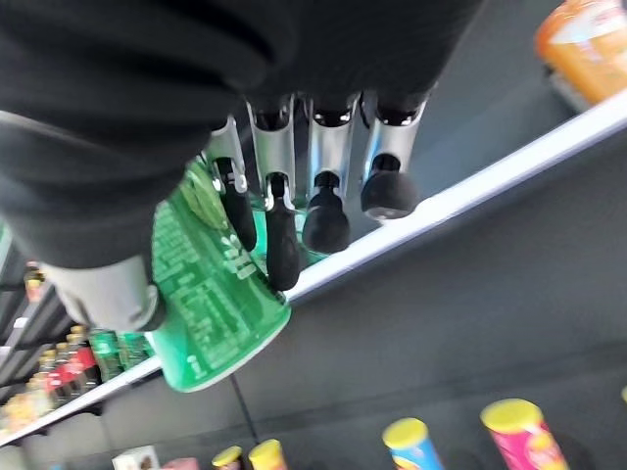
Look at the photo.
What's the depth of the spot at pixel column 372, row 159 in this frame?
(A) 0.111 metres
(B) 0.060 metres
A
Pick the nearer of the spot at pixel column 115, row 446 and the spot at pixel column 72, row 290.
(A) the spot at pixel column 72, row 290
(B) the spot at pixel column 115, row 446
A
What's the z-distance of the spot at pixel column 490, row 396 from the camera?
(A) 0.221 metres
(B) 0.463 metres
B
How far does the camera sit from the spot at pixel column 182, row 168?
(A) 0.046 metres
(B) 0.066 metres
B
Does the spot at pixel column 570, row 374 lie beyond 0.3 metres of the camera?
(A) No
(B) Yes
B
From this vantage point, how far off is the spot at pixel column 579, row 439?
(A) 0.769 metres
(B) 0.206 metres
(C) 0.398 metres
(D) 0.106 metres
C
Using depth, how far is the spot at pixel column 490, row 396 from the spot at pixel column 372, row 159?
(A) 0.504 metres
(B) 0.943 metres
A
Find the real distance, not the image one, between the spot at pixel column 182, row 168 and the spot at pixel column 579, row 439.
(A) 1.200 metres
(B) 0.577 metres
B
